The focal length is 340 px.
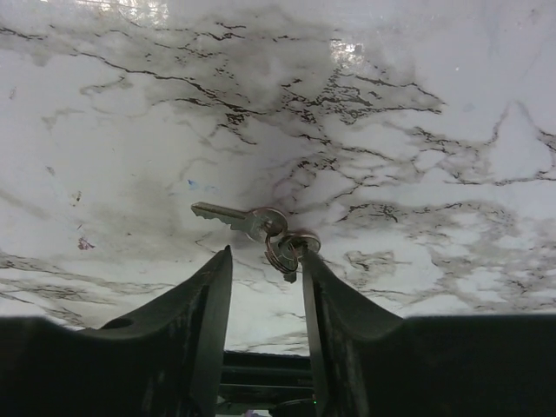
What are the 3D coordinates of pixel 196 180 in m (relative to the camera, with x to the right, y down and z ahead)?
(-0.031, -0.011, 0.128)

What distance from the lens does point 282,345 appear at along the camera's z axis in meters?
0.242

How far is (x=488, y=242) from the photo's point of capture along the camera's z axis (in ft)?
0.540

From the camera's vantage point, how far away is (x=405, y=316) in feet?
0.716

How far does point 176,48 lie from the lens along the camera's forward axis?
9.3 cm

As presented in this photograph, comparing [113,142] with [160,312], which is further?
[113,142]

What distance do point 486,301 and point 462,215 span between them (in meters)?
0.094

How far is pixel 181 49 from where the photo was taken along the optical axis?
0.093m

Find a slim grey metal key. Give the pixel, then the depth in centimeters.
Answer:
(228, 214), 14.0 centimeters

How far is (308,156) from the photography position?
0.122 meters

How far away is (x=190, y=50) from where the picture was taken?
0.094 meters

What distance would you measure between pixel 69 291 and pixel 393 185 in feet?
0.560

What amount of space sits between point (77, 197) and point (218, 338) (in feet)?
0.256

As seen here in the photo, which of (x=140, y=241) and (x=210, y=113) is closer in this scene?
(x=210, y=113)

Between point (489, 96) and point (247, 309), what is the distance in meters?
0.160

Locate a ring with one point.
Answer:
(280, 246)

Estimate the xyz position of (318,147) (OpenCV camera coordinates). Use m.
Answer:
(0.013, -0.022, 0.119)

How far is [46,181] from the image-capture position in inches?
4.90

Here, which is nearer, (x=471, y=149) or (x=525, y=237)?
(x=471, y=149)
